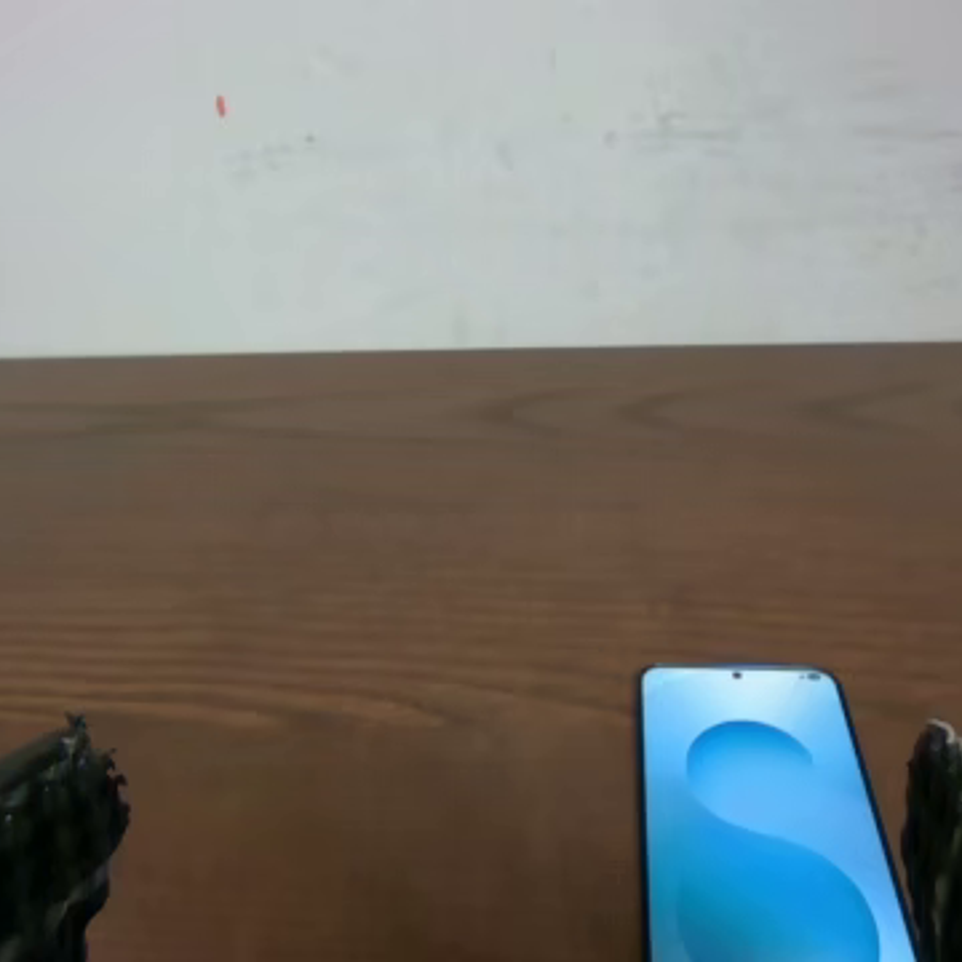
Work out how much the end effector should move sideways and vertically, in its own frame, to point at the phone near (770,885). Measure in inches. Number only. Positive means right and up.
(2.9, -5.7)

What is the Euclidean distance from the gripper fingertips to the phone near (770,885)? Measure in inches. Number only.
7.7

